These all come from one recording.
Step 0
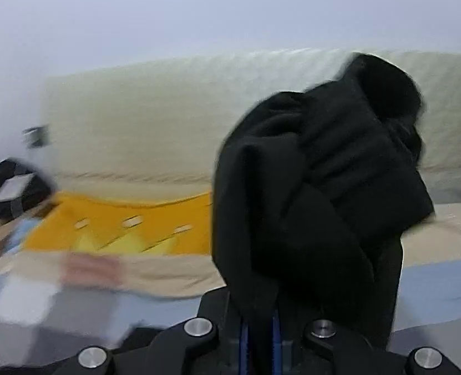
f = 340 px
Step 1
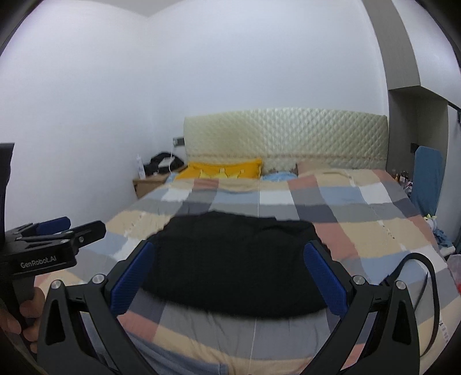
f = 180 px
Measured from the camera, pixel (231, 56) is 120.5 cm away.
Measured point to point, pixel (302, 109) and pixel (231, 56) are 75.6 cm apart.
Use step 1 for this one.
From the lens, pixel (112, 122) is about 123.6 cm away.
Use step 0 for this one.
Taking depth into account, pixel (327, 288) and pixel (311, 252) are 1.3 cm apart.
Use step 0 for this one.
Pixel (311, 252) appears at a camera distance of 9.8 cm.
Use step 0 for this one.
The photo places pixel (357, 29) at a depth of 92.9 cm.
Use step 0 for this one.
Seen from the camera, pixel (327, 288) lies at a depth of 9.8 cm.
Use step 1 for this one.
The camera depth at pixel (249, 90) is 129.1 cm.
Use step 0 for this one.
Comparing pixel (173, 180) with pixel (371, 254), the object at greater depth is pixel (173, 180).
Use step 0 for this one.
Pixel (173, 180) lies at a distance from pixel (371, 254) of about 102.3 cm.
